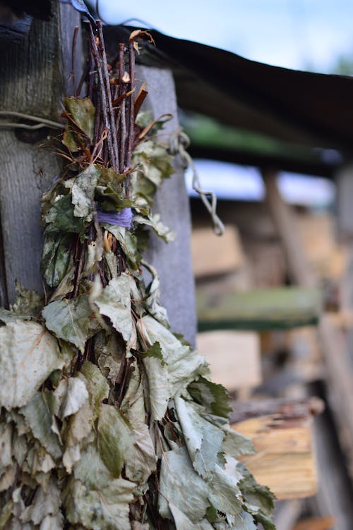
For this image, determine the depth of the weathered wooden plank at pixel (258, 308).
[1] 84 cm
[2] 343 cm
[3] 215 cm
[4] 135 cm
=> 4
For this image, determine the depth of the dried birch leaf at pixel (200, 438).
[1] 72 cm
[2] 143 cm
[3] 101 cm
[4] 51 cm
=> 1
For this image, determine the depth of the metal wire at pixel (188, 163).
[1] 86 cm
[2] 43 cm
=> 1
For this image, determine the depth of the purple fabric tie at pixel (116, 218).
[1] 73 cm
[2] 33 cm
=> 1
For this image, determine the depth of the thin twig at pixel (130, 116).
[1] 75 cm
[2] 121 cm
[3] 47 cm
=> 1
For this image, determine the depth of the spot at pixel (10, 50).
[1] 174 cm
[2] 76 cm
[3] 115 cm
=> 2
How much extra depth does the spot at pixel (198, 210) have over the spot at pixel (42, 387)?
[1] 105 cm
[2] 258 cm
[3] 165 cm
[4] 67 cm
=> 1
